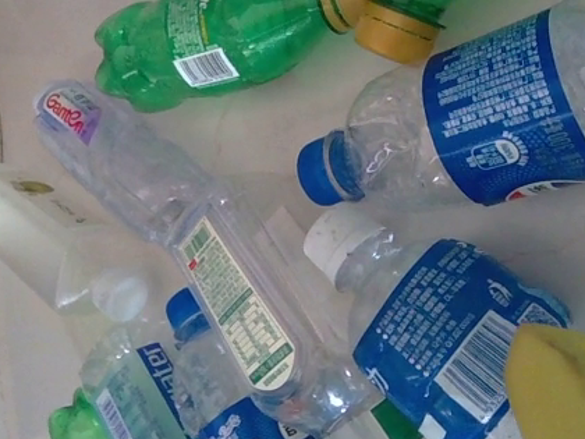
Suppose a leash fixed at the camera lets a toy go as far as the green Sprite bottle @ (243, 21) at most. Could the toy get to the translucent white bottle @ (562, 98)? yes
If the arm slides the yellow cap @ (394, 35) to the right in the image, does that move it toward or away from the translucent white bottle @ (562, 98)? toward
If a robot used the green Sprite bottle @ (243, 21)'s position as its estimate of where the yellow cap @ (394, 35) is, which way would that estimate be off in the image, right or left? left
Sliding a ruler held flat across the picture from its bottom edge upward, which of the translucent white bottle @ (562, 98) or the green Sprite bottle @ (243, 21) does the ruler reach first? the translucent white bottle
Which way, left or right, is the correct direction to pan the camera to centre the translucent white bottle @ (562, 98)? right
